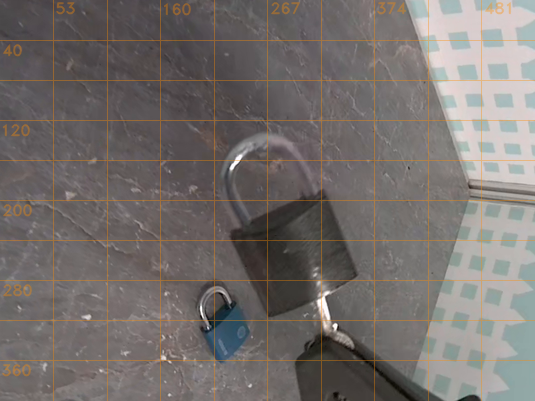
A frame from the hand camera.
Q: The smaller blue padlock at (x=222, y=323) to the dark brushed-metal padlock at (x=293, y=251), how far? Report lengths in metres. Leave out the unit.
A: 0.273
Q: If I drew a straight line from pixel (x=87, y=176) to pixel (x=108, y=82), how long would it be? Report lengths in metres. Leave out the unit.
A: 0.058
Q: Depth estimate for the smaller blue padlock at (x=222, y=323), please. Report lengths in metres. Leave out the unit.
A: 0.390
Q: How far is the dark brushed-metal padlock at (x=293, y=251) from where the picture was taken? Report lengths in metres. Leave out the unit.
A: 0.134
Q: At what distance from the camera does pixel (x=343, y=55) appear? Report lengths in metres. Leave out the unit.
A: 0.498
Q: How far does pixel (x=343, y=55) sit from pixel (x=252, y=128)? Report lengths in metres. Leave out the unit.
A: 0.157
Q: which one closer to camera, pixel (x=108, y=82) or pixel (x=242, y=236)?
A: pixel (x=242, y=236)
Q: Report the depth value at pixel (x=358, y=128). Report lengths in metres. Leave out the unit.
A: 0.535
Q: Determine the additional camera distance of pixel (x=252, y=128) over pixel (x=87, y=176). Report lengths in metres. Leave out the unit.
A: 0.096
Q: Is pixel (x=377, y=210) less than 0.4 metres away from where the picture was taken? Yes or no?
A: no
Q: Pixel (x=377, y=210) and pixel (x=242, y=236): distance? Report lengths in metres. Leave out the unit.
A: 0.478
